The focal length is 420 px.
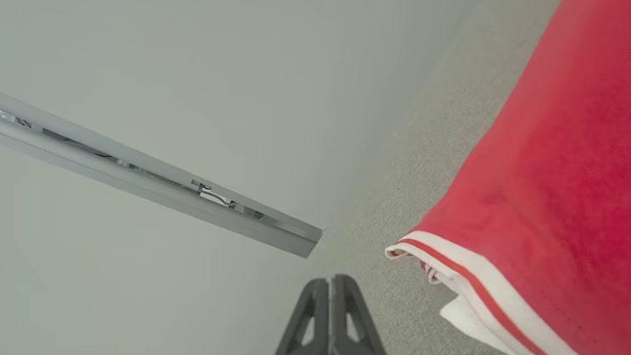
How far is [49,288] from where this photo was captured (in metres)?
0.795

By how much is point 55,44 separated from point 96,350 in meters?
0.622

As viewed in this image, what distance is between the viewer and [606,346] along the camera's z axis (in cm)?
10.0

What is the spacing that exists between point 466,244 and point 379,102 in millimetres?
552

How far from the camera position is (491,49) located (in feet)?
1.089

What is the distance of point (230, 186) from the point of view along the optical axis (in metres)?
0.750

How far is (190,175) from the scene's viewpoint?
735mm

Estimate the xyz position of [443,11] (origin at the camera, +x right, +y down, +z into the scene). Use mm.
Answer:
(186, -239, 652)

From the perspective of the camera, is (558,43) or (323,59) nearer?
(558,43)

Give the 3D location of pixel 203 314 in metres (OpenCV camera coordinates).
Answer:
(-0.240, 0.290, 0.858)

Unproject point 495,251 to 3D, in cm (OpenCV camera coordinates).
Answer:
(6.2, 2.5, 14.2)

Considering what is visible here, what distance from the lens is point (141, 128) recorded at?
0.692m

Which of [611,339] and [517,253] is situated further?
[517,253]

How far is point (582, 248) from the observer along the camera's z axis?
0.115 meters

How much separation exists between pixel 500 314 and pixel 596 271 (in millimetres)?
29

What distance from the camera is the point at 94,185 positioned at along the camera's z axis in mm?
719

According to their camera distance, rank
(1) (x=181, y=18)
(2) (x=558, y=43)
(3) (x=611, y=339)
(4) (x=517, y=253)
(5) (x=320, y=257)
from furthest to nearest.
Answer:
(1) (x=181, y=18), (5) (x=320, y=257), (2) (x=558, y=43), (4) (x=517, y=253), (3) (x=611, y=339)

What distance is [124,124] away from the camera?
27.09 inches

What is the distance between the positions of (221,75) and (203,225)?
0.881 ft

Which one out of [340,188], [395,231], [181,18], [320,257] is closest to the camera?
[395,231]

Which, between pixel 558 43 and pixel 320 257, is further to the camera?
pixel 320 257

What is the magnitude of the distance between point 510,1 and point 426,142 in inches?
4.85

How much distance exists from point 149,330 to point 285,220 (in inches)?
15.56
